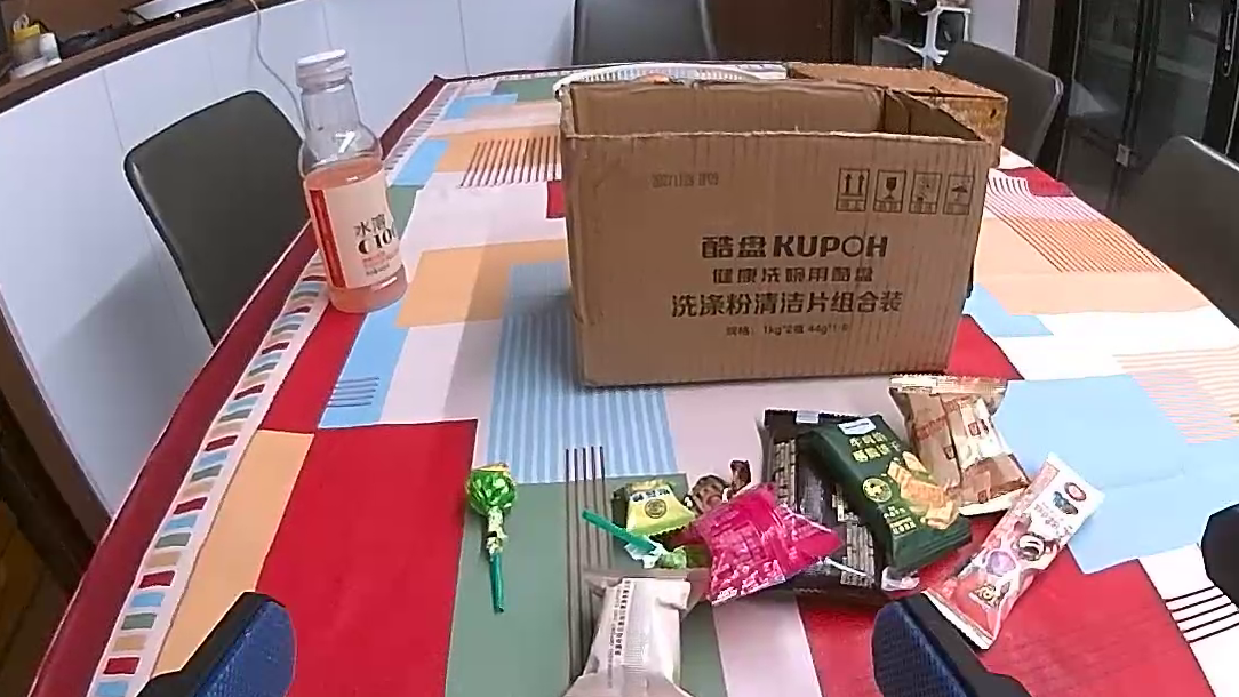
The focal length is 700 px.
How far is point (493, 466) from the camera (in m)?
0.33
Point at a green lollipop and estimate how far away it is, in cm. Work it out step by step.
Location: (492, 487)
Edge pixels: (490, 464), (490, 589)
Size in pixels = 589 − 464 = 125 px
True size ≈ 5.9 cm
Depth = focal length × true size / size in pixels = 700 × 5.9 / 125 = 33.0 cm
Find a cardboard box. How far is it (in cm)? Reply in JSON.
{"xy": [746, 229], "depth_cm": 34.5}
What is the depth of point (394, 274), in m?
0.52
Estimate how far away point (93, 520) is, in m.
0.96
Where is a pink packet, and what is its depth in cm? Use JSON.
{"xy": [759, 543], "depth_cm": 25.7}
